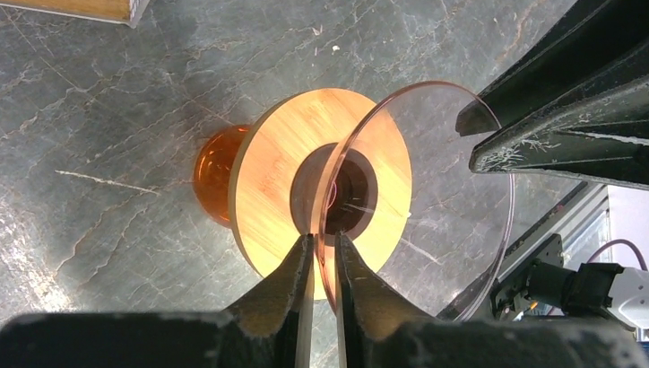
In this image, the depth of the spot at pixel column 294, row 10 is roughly 0.350 m.
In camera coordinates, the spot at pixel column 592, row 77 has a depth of 0.142 m.
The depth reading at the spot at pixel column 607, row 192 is 0.770 m.
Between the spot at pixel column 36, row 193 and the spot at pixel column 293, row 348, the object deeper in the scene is the spot at pixel column 36, row 193.
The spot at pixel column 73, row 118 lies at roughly 0.265 m from the camera.
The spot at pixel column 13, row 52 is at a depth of 0.245 m.
